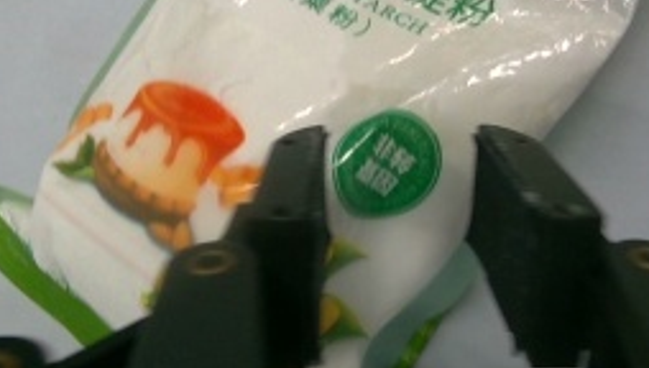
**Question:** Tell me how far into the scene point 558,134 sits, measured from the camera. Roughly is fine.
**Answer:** Around 6 inches

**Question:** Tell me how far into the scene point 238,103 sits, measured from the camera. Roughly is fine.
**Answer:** Around 5 inches

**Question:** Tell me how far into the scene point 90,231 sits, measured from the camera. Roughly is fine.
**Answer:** Around 6 inches

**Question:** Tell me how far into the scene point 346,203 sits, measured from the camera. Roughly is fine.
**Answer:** Around 4 inches

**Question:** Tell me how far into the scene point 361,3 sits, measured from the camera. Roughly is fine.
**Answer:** Around 5 inches

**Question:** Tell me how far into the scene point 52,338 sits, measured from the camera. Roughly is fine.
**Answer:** Around 7 inches

